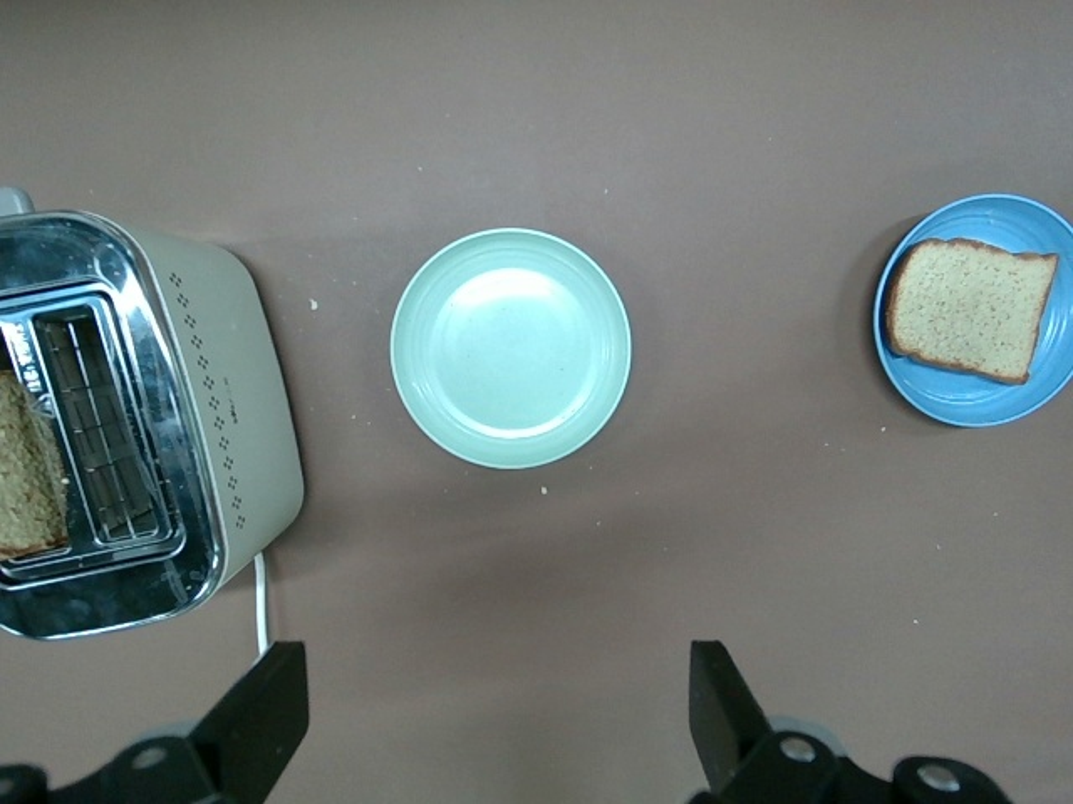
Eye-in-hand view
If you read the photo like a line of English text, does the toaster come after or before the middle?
before
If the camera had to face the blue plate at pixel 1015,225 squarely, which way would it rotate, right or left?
right
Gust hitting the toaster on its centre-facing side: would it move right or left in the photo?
left
